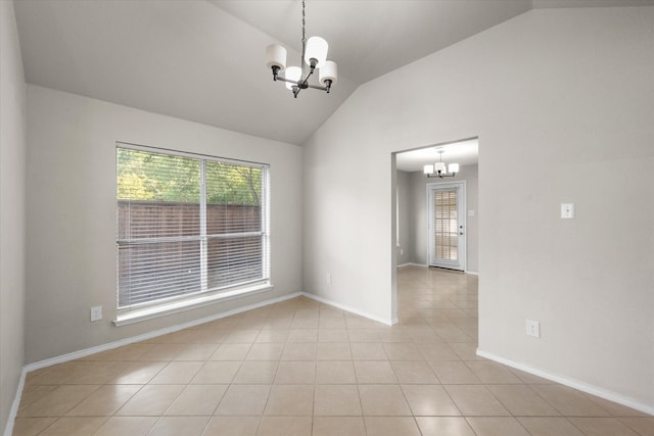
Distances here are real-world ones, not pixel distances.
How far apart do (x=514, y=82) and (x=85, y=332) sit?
446cm

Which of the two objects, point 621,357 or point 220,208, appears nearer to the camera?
point 621,357

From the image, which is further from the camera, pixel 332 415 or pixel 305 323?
pixel 305 323

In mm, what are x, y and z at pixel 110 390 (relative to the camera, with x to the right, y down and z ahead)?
(-1627, 1300, 1988)

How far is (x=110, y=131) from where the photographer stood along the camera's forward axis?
2.59 meters

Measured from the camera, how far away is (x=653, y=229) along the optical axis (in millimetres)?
1750

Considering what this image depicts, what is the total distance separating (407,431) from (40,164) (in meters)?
3.47

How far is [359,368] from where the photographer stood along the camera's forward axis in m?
2.28

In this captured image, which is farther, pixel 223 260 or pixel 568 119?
pixel 223 260

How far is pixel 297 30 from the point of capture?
243 cm

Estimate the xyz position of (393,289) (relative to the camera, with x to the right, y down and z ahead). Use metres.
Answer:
(0.81, 0.87, 3.22)

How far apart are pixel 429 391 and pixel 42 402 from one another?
276 cm

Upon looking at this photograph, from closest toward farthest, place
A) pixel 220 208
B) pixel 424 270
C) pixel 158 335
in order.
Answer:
pixel 158 335
pixel 220 208
pixel 424 270

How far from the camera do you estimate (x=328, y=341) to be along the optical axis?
2.78 m

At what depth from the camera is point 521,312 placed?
7.39 ft

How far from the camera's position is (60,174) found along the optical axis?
92.0 inches

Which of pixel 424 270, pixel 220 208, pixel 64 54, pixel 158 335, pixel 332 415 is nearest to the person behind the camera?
pixel 332 415

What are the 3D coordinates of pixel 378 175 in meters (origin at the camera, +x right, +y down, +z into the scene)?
(0.64, -0.53, 3.26)

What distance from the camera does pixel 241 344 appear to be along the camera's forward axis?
2705mm

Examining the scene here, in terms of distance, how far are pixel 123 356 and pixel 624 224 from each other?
4200 millimetres

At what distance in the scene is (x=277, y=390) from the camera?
1.99 meters

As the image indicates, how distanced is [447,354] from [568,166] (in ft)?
6.23

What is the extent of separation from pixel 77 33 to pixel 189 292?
8.59 ft
